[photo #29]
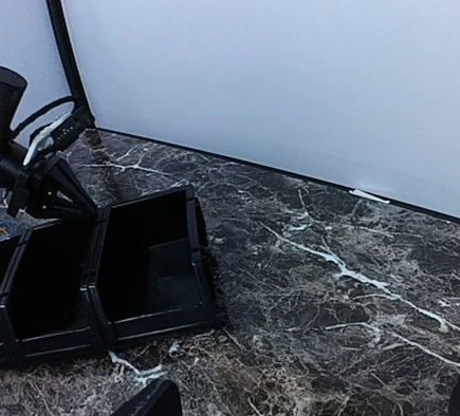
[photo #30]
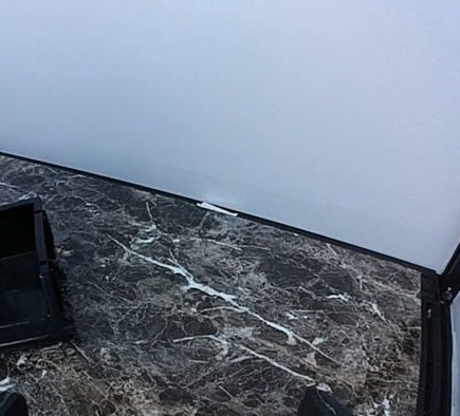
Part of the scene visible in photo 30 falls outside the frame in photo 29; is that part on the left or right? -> right
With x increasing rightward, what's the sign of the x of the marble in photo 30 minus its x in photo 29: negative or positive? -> negative
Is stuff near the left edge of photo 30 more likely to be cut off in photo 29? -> no
